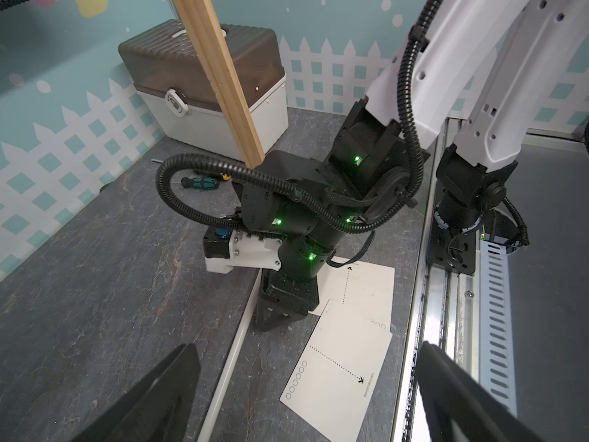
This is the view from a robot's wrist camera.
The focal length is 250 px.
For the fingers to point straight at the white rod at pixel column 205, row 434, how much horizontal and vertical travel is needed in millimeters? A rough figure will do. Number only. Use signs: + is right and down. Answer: [-122, 271]
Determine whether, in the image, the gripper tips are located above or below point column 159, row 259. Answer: below
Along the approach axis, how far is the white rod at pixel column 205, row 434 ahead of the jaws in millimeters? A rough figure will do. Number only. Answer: 100
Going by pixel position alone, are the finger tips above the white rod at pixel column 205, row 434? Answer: yes
